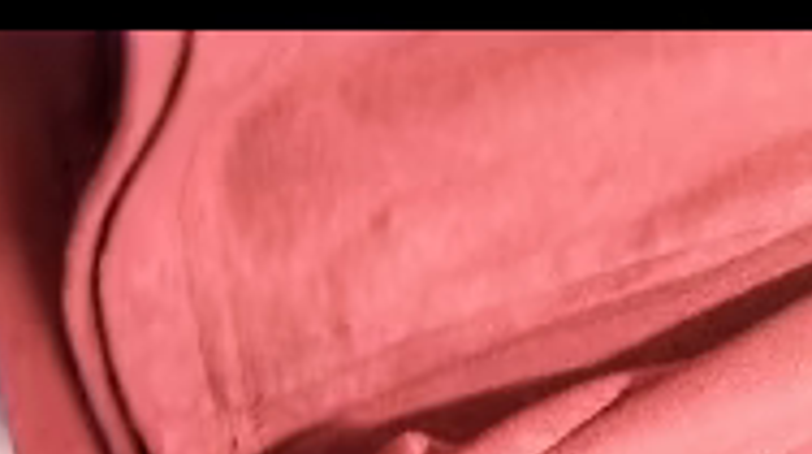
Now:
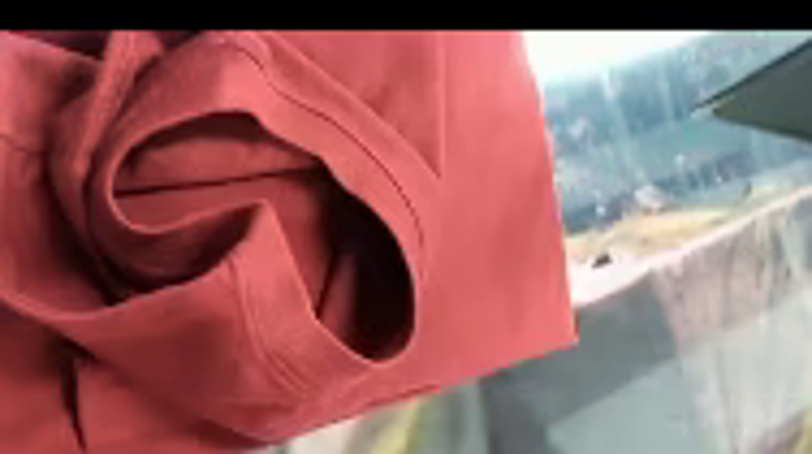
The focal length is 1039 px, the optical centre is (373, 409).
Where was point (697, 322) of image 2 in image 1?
out of view
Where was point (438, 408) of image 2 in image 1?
out of view
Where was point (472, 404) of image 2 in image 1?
out of view
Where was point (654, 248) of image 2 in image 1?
out of view
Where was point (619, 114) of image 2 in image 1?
out of view
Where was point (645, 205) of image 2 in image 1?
out of view
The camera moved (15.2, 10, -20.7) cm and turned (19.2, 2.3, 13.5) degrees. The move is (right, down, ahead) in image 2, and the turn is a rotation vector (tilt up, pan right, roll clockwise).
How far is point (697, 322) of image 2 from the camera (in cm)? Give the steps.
In image 1: out of view, so can't triangulate
Depth by eye: about 63.1 cm
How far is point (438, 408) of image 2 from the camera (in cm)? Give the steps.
In image 1: out of view, so can't triangulate
Depth by eye: about 51.2 cm
